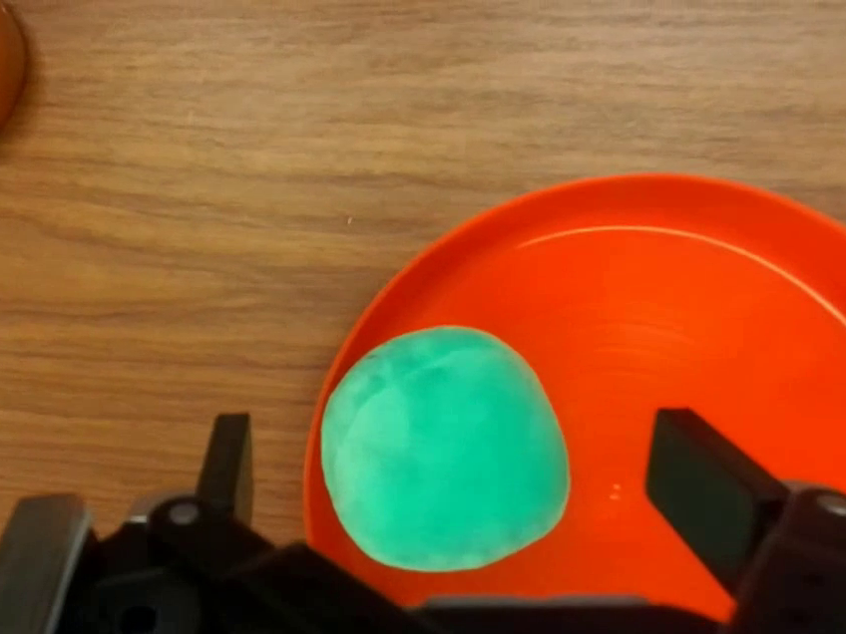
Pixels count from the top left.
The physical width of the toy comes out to seven centimetres.
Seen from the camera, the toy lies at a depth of nineteen centimetres.
